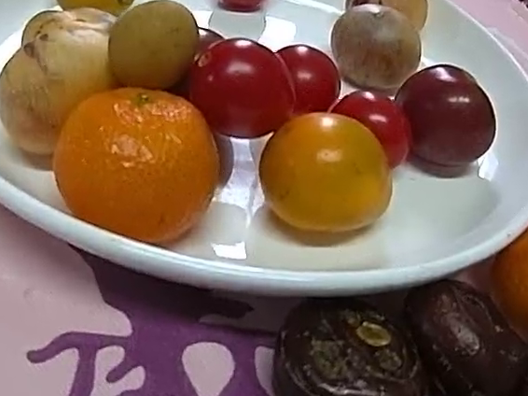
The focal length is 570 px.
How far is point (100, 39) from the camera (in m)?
0.166
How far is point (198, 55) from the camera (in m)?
0.161
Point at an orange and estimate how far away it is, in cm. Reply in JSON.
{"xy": [135, 161], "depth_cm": 14.7}
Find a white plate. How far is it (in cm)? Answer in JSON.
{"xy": [436, 228], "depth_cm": 18.8}
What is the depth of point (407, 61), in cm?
22.6
